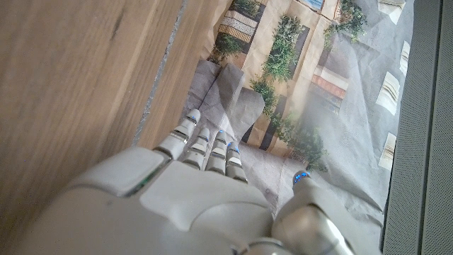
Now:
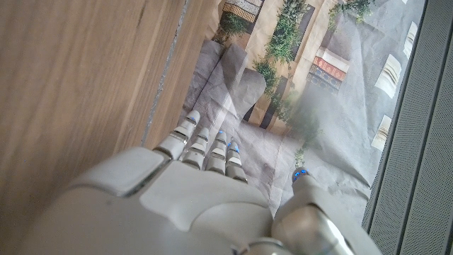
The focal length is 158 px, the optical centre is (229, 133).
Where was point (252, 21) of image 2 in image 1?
[248, 41]
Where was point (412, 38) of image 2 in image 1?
[406, 56]
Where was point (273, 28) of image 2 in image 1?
[269, 48]
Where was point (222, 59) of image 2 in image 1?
[218, 79]
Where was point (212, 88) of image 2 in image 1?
[208, 108]
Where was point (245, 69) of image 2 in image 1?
[243, 88]
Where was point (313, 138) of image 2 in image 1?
[317, 159]
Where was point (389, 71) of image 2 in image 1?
[388, 88]
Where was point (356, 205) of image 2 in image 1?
[369, 232]
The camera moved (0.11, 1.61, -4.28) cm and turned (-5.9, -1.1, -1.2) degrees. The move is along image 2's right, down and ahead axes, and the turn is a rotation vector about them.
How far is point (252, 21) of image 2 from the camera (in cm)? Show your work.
Match in image 1: (248, 41)
Lens distortion: small, but non-square pixels can throw off triangulation
Depth ≈ 56.7 cm
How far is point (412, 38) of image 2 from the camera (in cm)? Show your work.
Match in image 1: (406, 56)
Lens distortion: small, but non-square pixels can throw off triangulation
Depth ≈ 65.6 cm
